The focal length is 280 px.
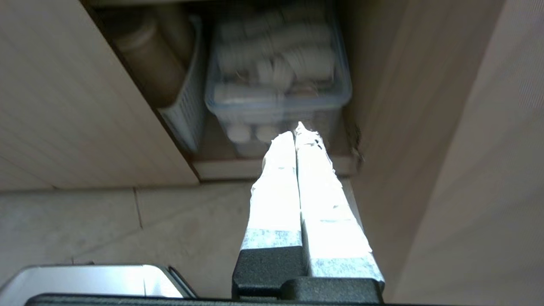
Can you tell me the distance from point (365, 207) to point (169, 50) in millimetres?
564

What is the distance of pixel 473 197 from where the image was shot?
0.893ft

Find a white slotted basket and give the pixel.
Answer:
(185,114)

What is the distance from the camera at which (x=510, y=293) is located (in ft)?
0.805

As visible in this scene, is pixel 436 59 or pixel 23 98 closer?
pixel 436 59

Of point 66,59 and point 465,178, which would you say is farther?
point 66,59

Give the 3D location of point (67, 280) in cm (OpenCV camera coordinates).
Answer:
(-34.5, 21.5, 46.3)

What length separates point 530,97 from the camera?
200 millimetres

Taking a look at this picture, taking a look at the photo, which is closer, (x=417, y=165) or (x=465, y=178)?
(x=465, y=178)

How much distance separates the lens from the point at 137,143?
59.5 centimetres

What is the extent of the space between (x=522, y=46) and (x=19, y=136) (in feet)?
2.613

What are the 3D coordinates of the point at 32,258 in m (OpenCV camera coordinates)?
(-0.650, 0.286, 0.744)

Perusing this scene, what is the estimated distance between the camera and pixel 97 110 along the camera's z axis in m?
0.499

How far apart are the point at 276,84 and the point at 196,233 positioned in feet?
1.461

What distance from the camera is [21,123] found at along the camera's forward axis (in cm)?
52.9

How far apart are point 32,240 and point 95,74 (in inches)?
25.35

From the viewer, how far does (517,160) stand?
217mm

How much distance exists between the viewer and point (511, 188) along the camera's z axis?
0.227 meters
